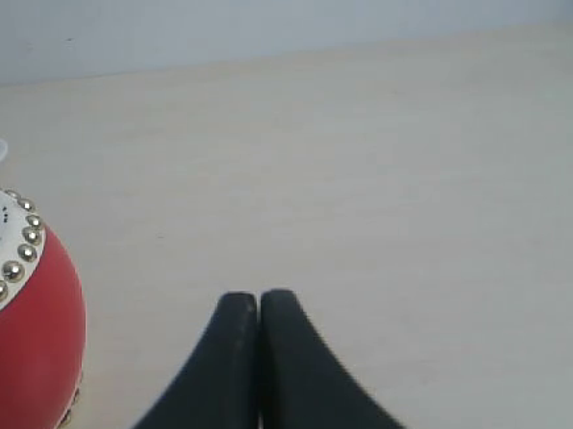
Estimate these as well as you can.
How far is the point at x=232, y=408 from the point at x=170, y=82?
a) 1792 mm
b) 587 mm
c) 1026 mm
b
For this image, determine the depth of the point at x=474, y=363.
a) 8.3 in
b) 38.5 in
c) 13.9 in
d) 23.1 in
c
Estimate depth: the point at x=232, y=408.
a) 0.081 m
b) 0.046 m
a
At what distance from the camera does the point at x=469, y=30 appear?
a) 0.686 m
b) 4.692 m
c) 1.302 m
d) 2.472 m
a
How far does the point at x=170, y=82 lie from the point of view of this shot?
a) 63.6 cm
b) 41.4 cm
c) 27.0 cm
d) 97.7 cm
a
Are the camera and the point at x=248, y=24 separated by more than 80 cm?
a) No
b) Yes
a
